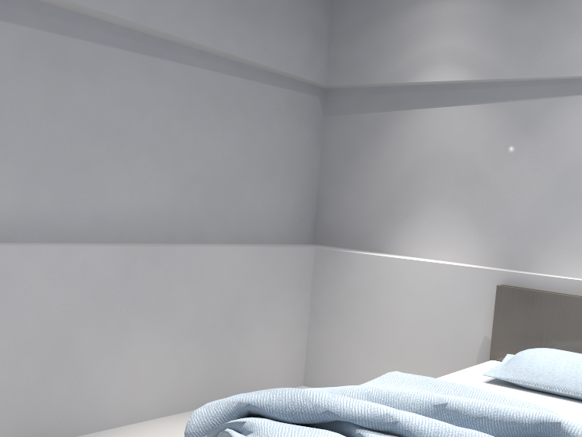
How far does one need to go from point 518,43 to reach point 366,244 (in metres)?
1.58

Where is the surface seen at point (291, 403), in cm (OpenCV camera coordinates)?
(0, 58, 221)

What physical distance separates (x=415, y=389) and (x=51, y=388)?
1647 mm

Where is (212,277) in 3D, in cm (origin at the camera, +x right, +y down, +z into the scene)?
(-43, 33, 389)

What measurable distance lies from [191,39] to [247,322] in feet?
5.41

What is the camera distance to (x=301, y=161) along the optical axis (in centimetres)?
471

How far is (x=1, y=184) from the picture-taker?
3076 millimetres

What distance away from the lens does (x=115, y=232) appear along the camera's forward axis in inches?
141

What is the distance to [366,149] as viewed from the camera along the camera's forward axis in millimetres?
4629

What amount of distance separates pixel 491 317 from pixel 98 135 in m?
2.35

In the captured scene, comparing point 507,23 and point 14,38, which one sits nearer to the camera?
point 14,38

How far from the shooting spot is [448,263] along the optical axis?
160 inches

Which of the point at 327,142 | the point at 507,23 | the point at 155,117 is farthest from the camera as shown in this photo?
the point at 327,142

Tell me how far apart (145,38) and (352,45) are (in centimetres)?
155

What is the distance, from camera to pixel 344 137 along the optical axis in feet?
15.6

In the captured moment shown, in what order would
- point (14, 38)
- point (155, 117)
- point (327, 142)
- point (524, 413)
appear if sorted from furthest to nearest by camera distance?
1. point (327, 142)
2. point (155, 117)
3. point (14, 38)
4. point (524, 413)

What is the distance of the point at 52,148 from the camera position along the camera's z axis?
3.25 meters

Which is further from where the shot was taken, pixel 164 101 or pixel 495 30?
pixel 495 30

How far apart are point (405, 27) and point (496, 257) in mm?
1552

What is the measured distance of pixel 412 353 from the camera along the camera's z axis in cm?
415

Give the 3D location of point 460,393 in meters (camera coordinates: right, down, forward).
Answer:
(0.67, 0.69, 2.74)

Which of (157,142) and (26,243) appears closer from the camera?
(26,243)

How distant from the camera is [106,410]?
11.3 feet
